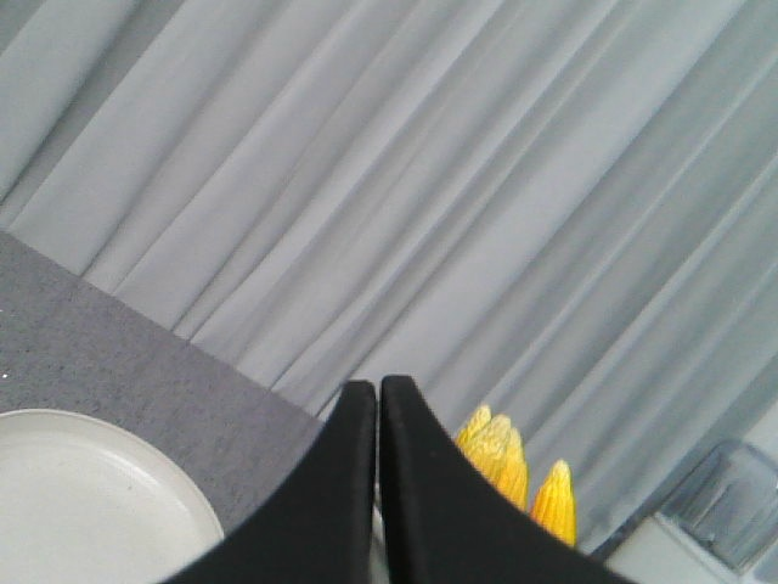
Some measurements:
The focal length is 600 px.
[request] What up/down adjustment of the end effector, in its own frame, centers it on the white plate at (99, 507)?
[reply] Move 24.9 centimetres down.
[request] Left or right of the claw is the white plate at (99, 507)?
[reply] That's left.
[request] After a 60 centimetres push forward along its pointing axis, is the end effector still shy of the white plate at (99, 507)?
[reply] Nope
